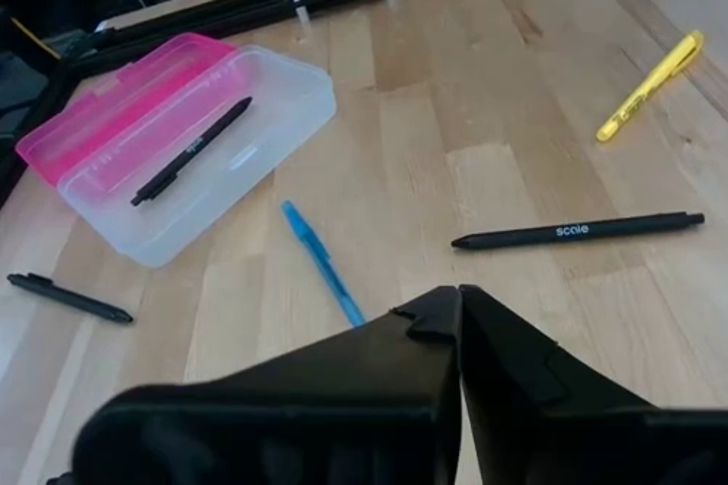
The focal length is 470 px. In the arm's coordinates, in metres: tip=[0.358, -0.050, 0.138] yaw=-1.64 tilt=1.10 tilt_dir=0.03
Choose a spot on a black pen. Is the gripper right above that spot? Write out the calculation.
Black pen: pixel (193, 153)
Where the gripper would land: (486, 482)
Error right in the image ≈ -0.221 m
Error up in the image ≈ 0.269 m
Image right, in the arm's axes = (cos(yaw), sin(yaw)) = (cos(-1.64), sin(-1.64)) = (-0.069, -0.998)
Image up, in the arm's axes = (-sin(yaw), cos(yaw)) = (0.998, -0.069)
Move = error right · image right + error up · image up = -0.221 · (-0.069, -0.998) + 0.269 · (0.998, -0.069) = (0.284, 0.202) m
Target = tip + move = (0.358, -0.050) + (0.284, 0.202) = (0.642, 0.152) m
Length of the move = √(0.284² + 0.202²) = 0.349 m
Lined up (within 0.02 m)? 0.349 ≥ 0.02, so no
